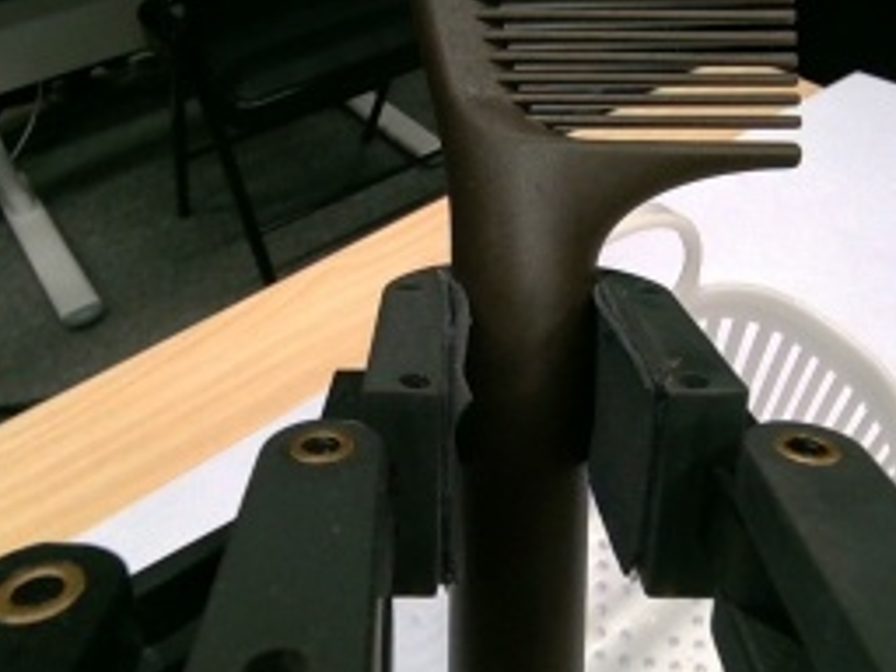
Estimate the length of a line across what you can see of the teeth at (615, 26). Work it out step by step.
Actual size ~ 4.2 cm
Endpoints: (483, 30), (791, 23)
Size in the image = sqrt((791 - 483)**2 + (30 - 23)**2) = 308 px
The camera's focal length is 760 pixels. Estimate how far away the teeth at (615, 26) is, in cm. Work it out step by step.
Distance = focal length * actual size / size in the image = 760 * 4.2 / 308 = 10.4 cm
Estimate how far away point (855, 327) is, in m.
0.358
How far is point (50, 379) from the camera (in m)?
1.214
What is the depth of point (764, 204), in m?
0.426
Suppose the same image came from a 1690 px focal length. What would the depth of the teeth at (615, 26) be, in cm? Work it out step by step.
Distance = focal length * actual size / size in the image = 1690 * 4.2 / 308 = 23.0 cm
